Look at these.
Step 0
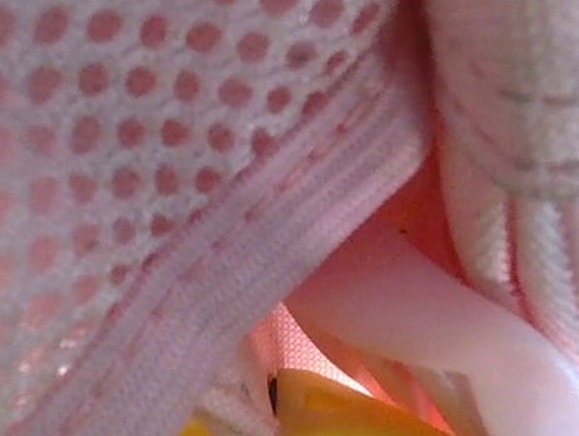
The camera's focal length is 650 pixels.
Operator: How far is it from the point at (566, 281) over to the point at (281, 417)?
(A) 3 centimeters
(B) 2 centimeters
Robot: A
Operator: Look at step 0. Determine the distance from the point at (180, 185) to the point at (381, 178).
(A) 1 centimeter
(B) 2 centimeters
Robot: B
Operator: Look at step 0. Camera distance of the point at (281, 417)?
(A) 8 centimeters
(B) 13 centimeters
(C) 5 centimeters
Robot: A
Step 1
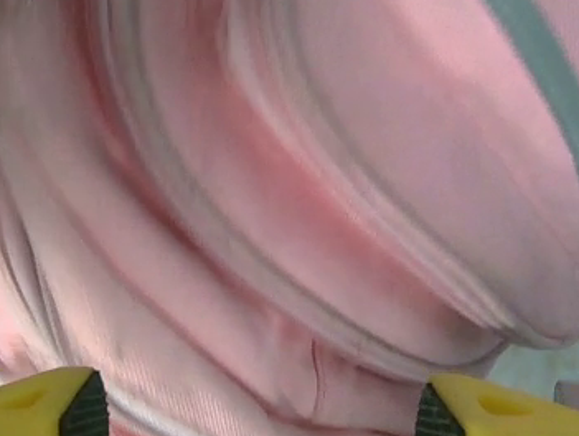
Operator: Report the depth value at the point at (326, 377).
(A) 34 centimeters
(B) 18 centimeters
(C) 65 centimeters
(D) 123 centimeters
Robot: B
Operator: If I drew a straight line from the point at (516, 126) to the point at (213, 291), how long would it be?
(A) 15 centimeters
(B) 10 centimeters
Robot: B
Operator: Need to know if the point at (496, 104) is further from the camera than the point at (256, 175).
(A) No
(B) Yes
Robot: B
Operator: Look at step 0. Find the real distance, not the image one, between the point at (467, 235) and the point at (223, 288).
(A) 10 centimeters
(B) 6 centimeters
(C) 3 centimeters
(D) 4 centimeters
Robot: C
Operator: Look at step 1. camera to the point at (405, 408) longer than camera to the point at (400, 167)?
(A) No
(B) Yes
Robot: B
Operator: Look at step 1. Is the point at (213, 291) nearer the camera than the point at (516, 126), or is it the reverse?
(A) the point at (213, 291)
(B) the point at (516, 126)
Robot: A
